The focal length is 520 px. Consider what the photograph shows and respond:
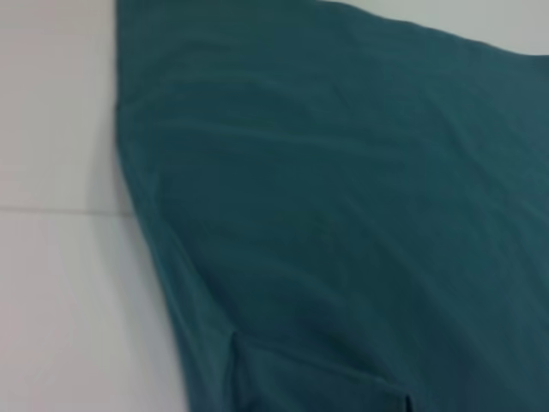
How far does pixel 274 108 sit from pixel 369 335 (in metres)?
0.20

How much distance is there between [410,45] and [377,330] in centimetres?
38.4

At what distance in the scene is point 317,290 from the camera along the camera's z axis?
0.29 metres

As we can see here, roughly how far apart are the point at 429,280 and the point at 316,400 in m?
0.13

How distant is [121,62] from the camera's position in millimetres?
386

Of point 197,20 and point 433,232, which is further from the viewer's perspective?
point 197,20

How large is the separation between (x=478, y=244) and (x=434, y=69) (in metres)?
0.25

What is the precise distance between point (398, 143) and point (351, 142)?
4.7 cm

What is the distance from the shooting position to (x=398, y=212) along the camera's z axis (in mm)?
367

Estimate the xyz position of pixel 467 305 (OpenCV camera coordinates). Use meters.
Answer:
(0.122, 0.060, 0.325)

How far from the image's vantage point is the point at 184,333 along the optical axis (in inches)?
9.96

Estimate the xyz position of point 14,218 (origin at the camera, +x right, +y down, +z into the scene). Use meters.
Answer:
(-0.129, 0.005, 0.268)

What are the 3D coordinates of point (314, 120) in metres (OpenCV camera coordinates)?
(0.036, -0.070, 0.414)

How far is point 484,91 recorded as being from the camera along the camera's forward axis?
0.55m

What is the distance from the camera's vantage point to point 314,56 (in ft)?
1.60

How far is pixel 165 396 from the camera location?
231 mm

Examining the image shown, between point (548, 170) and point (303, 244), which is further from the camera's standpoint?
point (548, 170)

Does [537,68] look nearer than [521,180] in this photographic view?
No

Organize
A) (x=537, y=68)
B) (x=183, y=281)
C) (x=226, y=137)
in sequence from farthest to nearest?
(x=537, y=68) → (x=226, y=137) → (x=183, y=281)

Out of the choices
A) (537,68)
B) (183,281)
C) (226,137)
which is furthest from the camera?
(537,68)

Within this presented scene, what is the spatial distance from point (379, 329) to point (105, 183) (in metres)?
0.18

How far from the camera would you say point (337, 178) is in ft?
1.22

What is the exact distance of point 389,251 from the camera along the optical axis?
1.105ft
